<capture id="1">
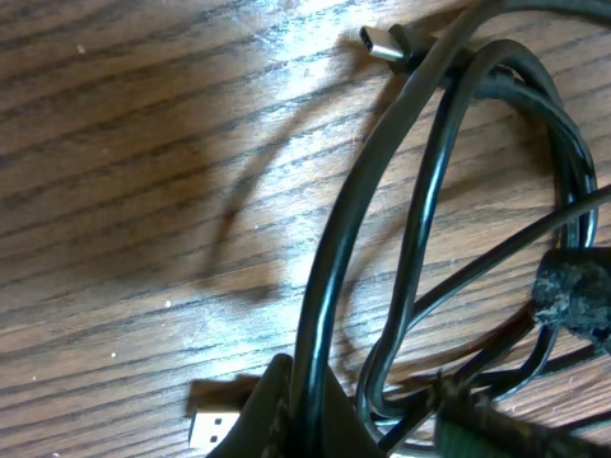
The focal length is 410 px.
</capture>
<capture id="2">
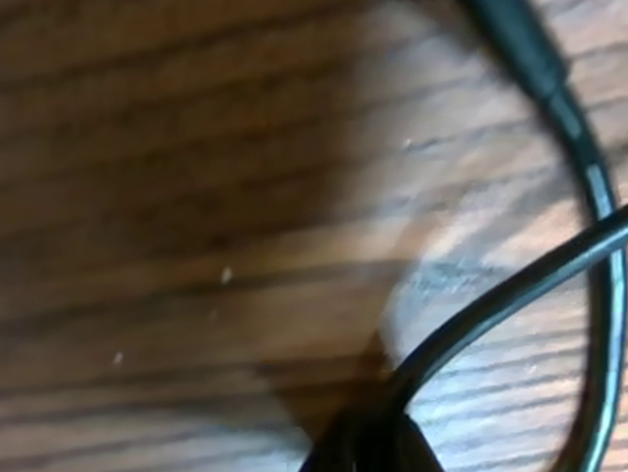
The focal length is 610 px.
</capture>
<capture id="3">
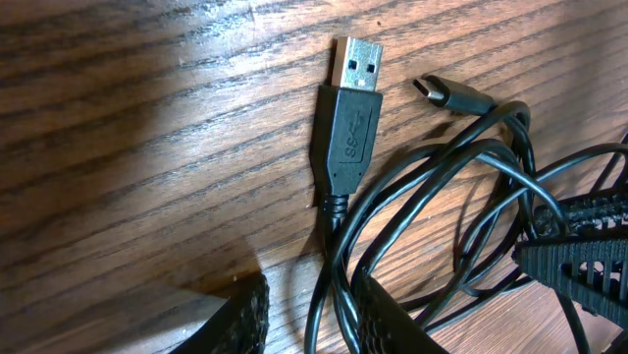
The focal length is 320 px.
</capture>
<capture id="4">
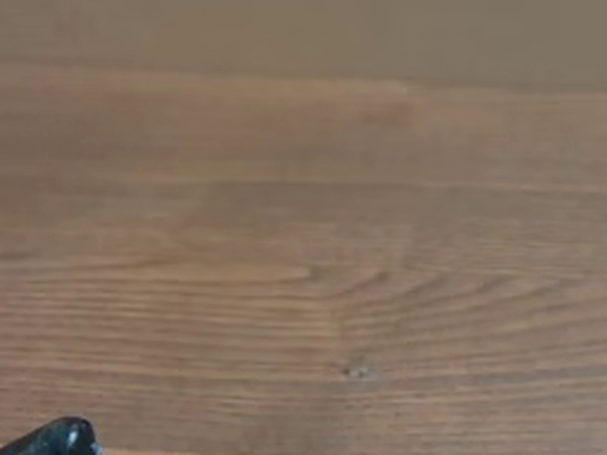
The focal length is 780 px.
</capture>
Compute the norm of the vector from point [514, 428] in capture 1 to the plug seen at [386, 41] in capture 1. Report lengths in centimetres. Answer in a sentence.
The direct distance between point [514, 428] in capture 1 and the plug seen at [386, 41] in capture 1 works out to 7.5 centimetres.
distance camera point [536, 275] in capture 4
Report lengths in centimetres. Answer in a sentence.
The distance between the lens and point [536, 275] in capture 4 is 38.7 centimetres.
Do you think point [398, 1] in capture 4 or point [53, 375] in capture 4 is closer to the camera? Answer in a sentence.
When point [398, 1] in capture 4 and point [53, 375] in capture 4 are compared by distance to the camera, the closer is point [53, 375] in capture 4.
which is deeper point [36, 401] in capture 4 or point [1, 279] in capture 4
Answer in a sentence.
For point [36, 401] in capture 4 versus point [1, 279] in capture 4, the deeper object is point [1, 279] in capture 4.
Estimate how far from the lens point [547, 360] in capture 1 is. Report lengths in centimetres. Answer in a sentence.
In camera coordinates, point [547, 360] in capture 1 has a depth of 15.1 centimetres.
